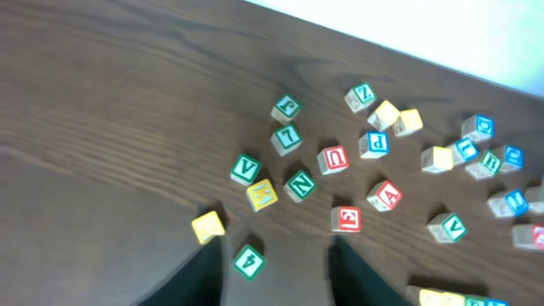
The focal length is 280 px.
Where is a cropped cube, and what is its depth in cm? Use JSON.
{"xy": [382, 118], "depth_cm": 40.6}
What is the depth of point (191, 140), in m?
0.382
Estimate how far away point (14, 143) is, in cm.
34.6
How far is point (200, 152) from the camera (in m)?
0.379
